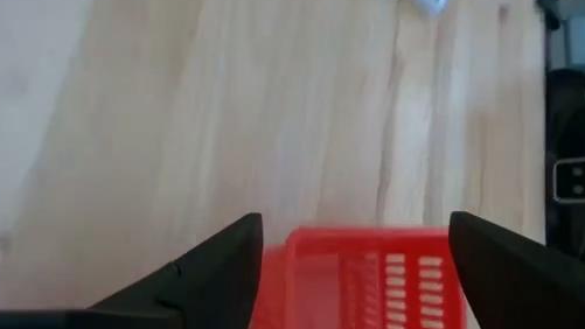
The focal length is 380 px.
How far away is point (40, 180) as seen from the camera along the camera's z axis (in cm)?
16.2

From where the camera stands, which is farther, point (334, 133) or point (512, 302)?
point (334, 133)

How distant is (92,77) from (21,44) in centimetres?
2.8

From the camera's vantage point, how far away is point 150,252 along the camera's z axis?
18.0cm

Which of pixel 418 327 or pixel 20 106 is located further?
pixel 418 327

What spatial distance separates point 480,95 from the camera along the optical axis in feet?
1.106

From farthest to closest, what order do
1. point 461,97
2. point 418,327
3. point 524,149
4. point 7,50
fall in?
1. point 524,149
2. point 461,97
3. point 418,327
4. point 7,50

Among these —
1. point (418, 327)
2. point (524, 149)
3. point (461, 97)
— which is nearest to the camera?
point (418, 327)

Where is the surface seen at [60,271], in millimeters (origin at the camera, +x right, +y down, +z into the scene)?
(-95, 44, 162)

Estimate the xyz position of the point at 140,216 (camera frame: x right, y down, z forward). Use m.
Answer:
(-0.070, 0.024, 0.180)

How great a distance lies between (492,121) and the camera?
0.342 meters

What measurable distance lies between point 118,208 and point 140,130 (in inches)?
1.48

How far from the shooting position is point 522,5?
40.3 centimetres

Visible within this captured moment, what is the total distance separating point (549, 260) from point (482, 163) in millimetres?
284

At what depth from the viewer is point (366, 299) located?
22.7 cm

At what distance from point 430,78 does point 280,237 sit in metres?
0.184

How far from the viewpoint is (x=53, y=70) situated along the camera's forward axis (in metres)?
0.169

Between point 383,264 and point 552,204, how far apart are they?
25.6cm

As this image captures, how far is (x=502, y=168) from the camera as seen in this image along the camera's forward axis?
34.2 cm

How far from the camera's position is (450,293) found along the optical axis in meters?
0.195

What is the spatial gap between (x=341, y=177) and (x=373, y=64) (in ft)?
0.292

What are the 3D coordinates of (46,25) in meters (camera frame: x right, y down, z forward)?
(-0.106, -0.060, 0.169)

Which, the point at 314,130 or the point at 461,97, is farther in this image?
the point at 461,97
